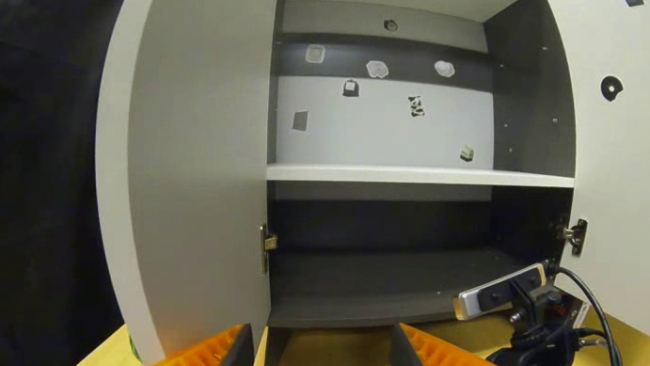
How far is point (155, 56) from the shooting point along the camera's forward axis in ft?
0.286

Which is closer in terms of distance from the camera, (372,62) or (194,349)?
(194,349)

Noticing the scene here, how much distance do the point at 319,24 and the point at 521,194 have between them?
21.97 inches

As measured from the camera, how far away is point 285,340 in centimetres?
41.3

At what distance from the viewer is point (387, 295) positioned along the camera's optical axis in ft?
1.267

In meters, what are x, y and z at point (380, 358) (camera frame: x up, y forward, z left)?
(-0.305, 0.382, -0.086)

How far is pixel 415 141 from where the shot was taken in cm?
59.2

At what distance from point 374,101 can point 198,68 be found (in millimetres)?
489

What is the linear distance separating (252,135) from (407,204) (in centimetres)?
42.5

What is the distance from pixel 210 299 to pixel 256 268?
124mm

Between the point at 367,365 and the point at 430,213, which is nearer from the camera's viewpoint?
the point at 367,365

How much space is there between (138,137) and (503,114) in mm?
669

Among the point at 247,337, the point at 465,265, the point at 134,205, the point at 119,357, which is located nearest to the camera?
the point at 134,205

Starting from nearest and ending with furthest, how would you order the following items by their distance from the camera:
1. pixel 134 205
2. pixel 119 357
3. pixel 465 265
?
1. pixel 134 205
2. pixel 119 357
3. pixel 465 265

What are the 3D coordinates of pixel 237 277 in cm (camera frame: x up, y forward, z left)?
(-7.8, 20.5, 6.5)

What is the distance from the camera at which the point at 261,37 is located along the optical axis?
0.840 feet

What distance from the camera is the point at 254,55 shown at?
0.240m

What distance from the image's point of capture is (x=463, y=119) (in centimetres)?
59.8

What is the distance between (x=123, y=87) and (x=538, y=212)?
571 mm

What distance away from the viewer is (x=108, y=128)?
7.7 cm

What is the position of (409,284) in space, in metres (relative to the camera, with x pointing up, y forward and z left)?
(-0.175, 0.421, -0.130)

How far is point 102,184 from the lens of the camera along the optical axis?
7.8 cm

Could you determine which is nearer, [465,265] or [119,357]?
[119,357]
